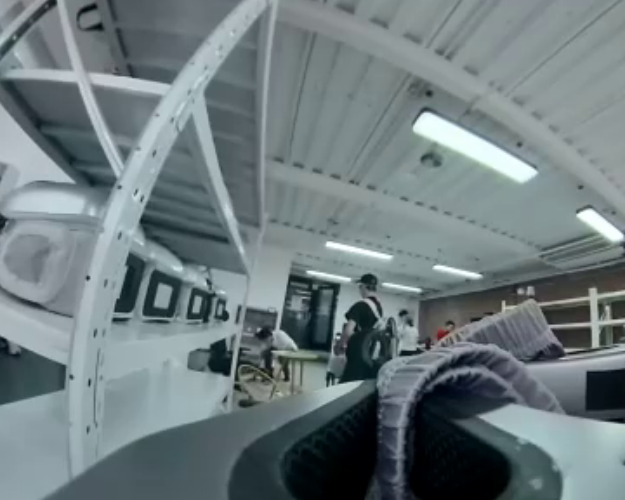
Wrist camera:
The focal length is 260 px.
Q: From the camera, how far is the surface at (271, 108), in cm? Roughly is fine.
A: Somewhere near 237 centimetres.
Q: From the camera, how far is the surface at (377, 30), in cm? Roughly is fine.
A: Somewhere near 133 centimetres.
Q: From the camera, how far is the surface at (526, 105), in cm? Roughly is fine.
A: Somewhere near 145 centimetres.
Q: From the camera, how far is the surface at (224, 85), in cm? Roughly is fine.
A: Somewhere near 90 centimetres.
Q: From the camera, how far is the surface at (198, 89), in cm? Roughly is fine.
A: Somewhere near 41 centimetres.
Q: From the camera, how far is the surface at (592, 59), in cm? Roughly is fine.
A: Somewhere near 85 centimetres.
